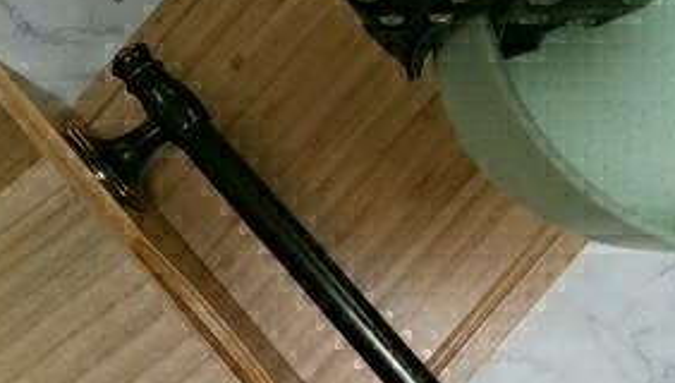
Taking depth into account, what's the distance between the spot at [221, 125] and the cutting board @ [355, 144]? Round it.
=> 8 centimeters
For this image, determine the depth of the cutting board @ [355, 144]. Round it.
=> 46 centimeters
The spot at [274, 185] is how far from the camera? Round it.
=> 45 centimeters
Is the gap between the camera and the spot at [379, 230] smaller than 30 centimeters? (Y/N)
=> N
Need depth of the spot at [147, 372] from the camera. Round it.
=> 43 centimeters
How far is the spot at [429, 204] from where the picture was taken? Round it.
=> 45 centimeters
